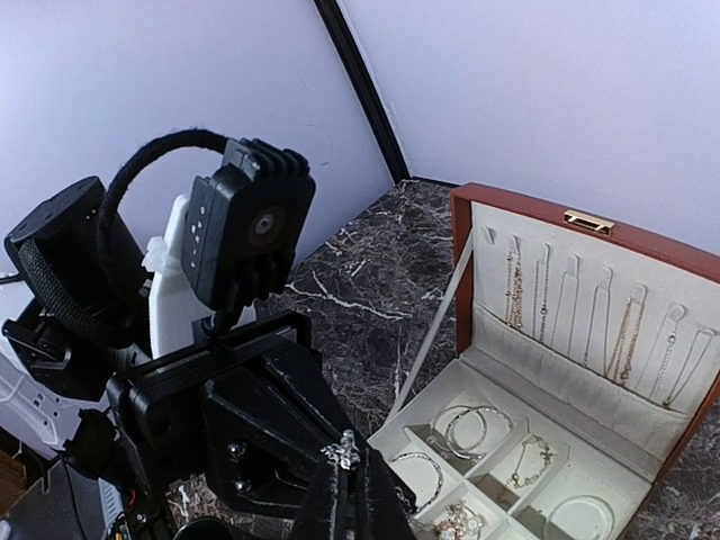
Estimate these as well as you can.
What's the distance from my viewpoint to the spot at column 494, row 447? Answer: About 0.330 meters.
What's the distance from my viewpoint to the spot at column 381, row 48? Answer: About 0.635 meters.
What's the distance from my viewpoint to the spot at column 209, row 336? Answer: About 0.153 meters.
What's the distance from my viewpoint to the spot at column 446, row 110? Answer: About 0.630 meters.
What's the distance from my viewpoint to the spot at column 455, row 444? Answer: About 0.350 meters.
What's the distance from my viewpoint to the spot at column 484, row 28? Answer: About 0.453 meters.
Let me know the depth of the spot at column 334, row 113. Answer: About 0.732 meters.
